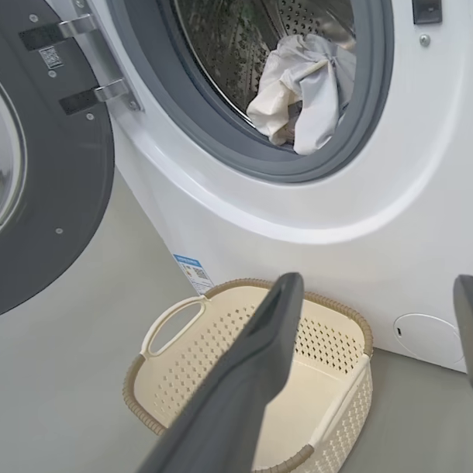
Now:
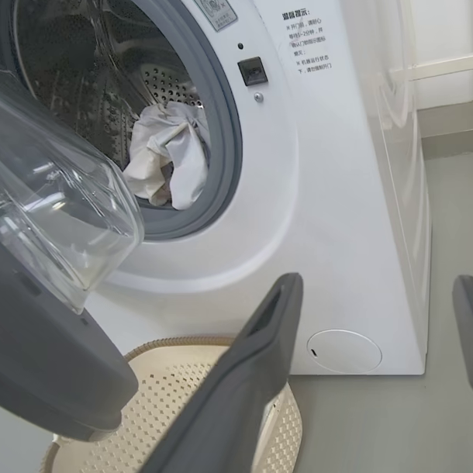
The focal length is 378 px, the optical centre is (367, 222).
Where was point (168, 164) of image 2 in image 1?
[297, 103]
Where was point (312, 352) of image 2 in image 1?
[398, 331]
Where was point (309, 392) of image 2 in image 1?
[384, 371]
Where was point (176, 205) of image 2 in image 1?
[297, 148]
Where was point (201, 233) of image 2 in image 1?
[317, 184]
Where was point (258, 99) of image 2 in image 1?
[424, 42]
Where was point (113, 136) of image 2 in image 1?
[241, 64]
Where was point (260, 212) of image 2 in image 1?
[386, 173]
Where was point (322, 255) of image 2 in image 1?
[444, 235]
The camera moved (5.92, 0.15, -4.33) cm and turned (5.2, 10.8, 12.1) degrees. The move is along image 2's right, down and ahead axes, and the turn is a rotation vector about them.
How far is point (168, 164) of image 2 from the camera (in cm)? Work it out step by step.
Same point in image 1: (297, 103)
Lens distortion: small
With the camera's turn undone = (297, 103) rotated by (-5.2, -10.8, -12.1) degrees = (201, 159)
Parallax in x = 201 - 168 = 33 px
Pixels from centre = 201 - 367 = -166 px
Depth = (focal length * move right - pixels from centre * move ahead) / parallax = (378 * 5.92 - (-166) * (-4.33)) / 33 = (2237.76 - 718.78) / 33 = 1518.98 / 33 = 46.0 cm
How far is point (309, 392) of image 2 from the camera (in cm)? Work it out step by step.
Same point in image 1: (384, 371)
Lens distortion: small
With the camera's turn undone = (384, 371) rotated by (-5.2, -10.8, -12.1) degrees = (348, 413)
Parallax in x = 348 - 309 = 39 px
Pixels from centre = 348 - 367 = -19 px
Depth = (focal length * move right - pixels from centre * move ahead) / parallax = (378 * 5.92 - (-19) * (-4.33)) / 39 = (2237.76 - 82.27) / 39 = 2155.49 / 39 = 55.3 cm
